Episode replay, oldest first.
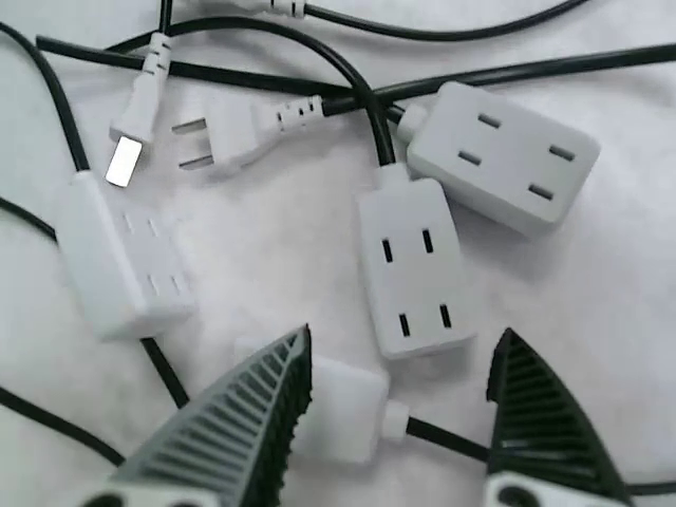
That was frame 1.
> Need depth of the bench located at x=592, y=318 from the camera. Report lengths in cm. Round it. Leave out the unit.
14
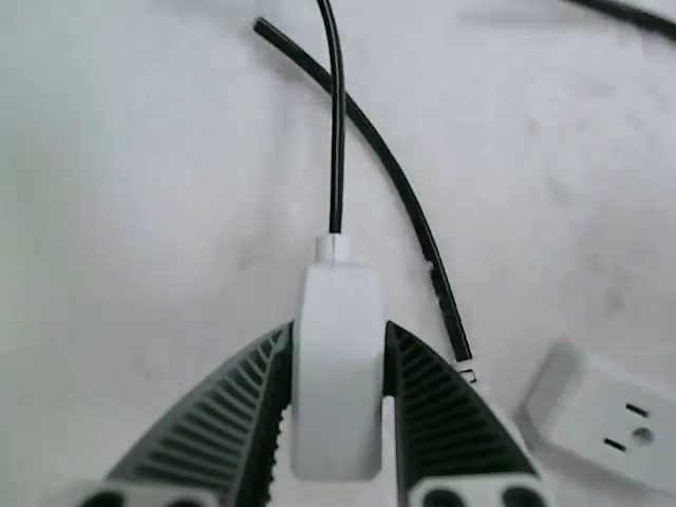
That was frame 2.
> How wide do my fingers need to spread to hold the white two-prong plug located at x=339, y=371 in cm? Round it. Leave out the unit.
2
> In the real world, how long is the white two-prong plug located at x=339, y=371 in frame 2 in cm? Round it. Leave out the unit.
6
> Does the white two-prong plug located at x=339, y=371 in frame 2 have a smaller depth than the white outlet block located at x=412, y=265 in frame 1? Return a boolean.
True
